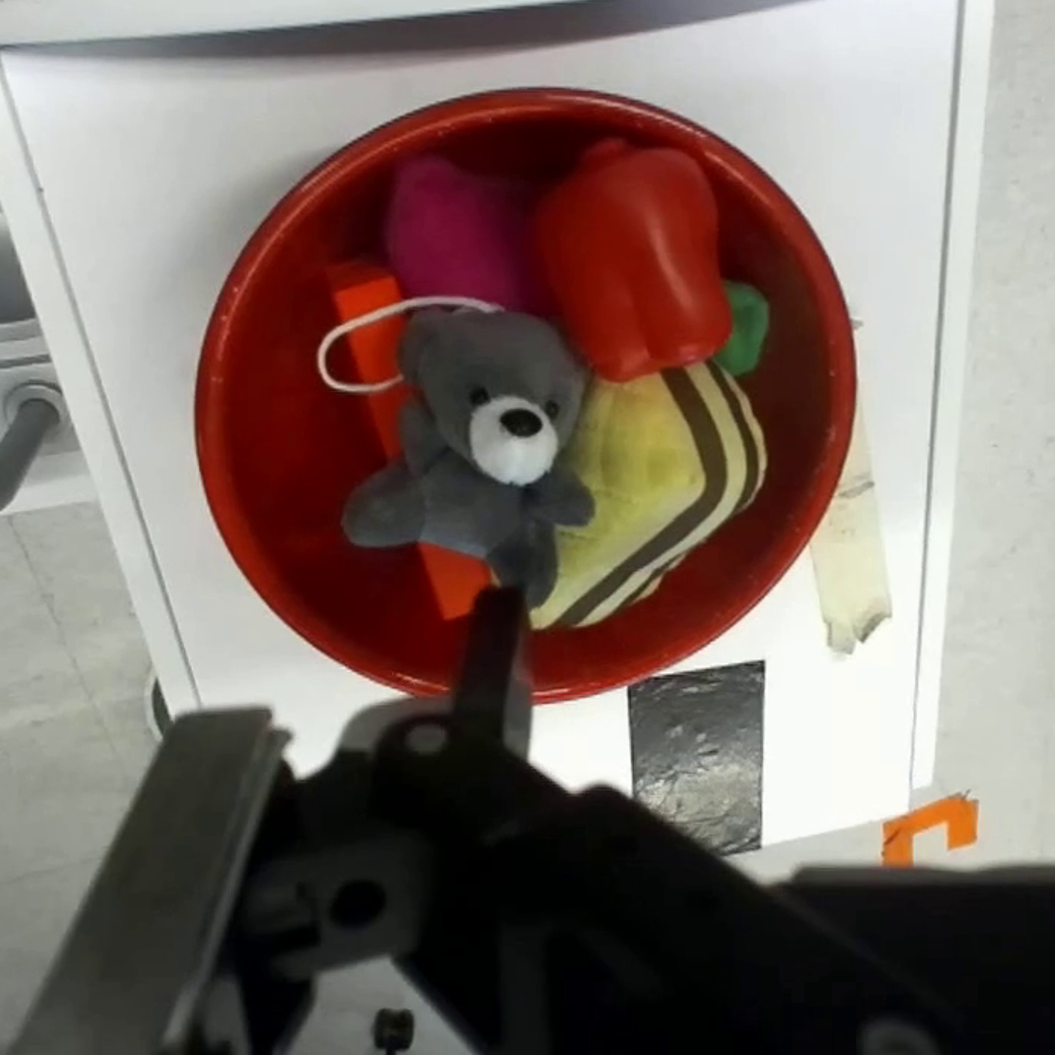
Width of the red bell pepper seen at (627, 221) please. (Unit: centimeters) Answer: 3.8 centimeters
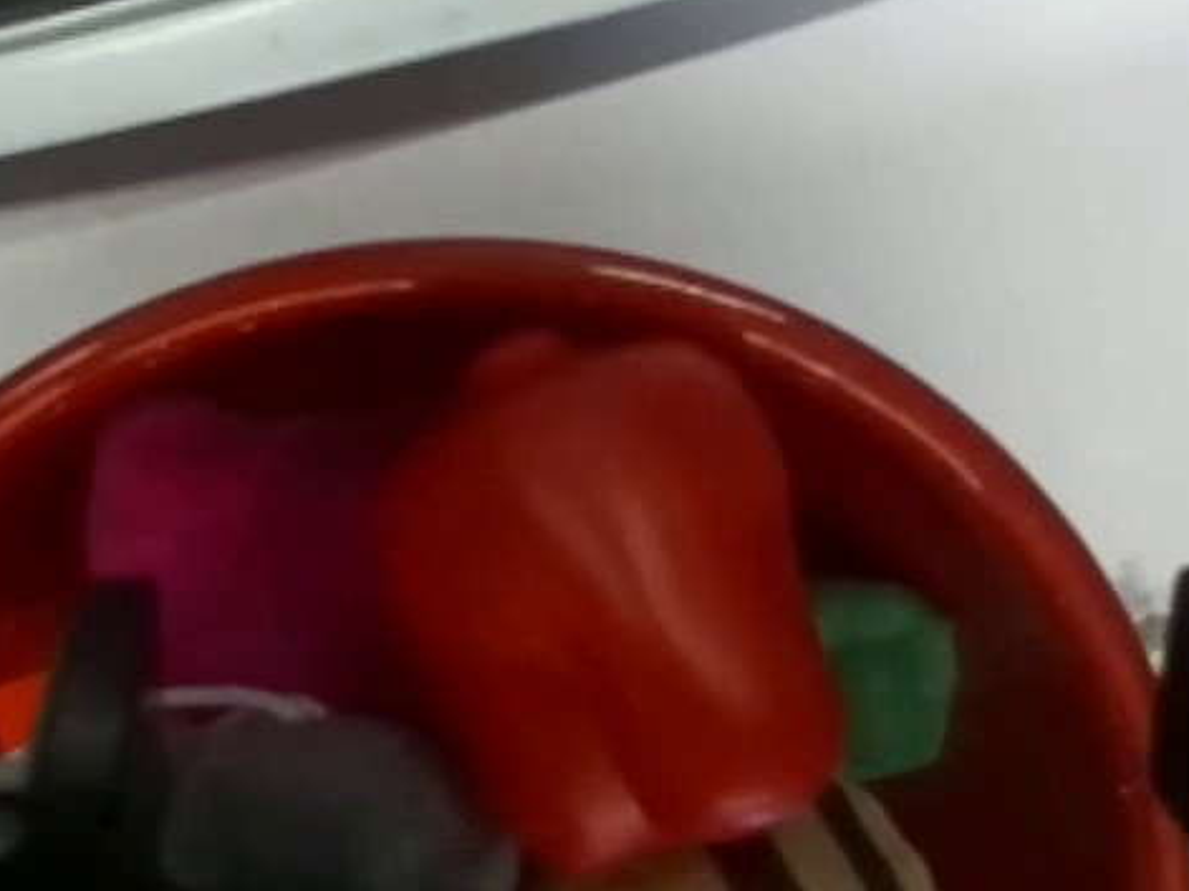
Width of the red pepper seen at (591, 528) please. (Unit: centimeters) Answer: 3.8 centimeters
